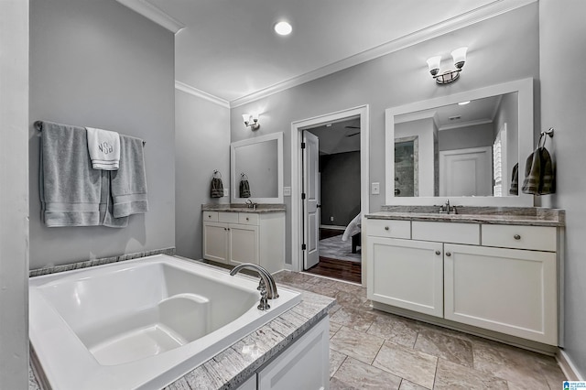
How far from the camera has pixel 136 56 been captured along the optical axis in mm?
1922

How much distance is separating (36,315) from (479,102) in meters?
3.11

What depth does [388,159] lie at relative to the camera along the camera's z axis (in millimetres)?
2520

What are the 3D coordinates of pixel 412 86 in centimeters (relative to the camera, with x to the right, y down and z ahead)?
(116, -105, 241)

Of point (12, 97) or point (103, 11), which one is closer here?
point (12, 97)

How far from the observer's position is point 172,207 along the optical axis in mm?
2168

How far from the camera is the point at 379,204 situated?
2.60 meters

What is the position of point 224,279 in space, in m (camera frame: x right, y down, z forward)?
(-0.38, 0.47, 1.38)

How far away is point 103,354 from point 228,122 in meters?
3.36

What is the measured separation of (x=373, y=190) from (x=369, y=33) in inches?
59.7

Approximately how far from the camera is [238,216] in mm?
3166

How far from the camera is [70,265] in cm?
158

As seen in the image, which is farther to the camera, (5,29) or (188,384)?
(188,384)

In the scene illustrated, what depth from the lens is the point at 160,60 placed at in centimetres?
207

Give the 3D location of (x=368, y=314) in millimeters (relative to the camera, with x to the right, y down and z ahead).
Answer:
(640, 1013, 2100)

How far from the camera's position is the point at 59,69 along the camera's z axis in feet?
5.09

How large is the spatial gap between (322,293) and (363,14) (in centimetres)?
258

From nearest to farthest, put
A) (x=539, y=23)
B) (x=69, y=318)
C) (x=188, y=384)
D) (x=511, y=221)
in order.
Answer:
(x=188, y=384) < (x=69, y=318) < (x=511, y=221) < (x=539, y=23)

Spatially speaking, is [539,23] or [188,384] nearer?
[188,384]

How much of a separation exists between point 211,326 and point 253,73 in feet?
9.24

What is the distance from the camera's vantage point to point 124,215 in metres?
1.76

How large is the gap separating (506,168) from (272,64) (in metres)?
2.52

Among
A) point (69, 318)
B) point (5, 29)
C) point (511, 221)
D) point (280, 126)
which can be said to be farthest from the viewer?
point (280, 126)
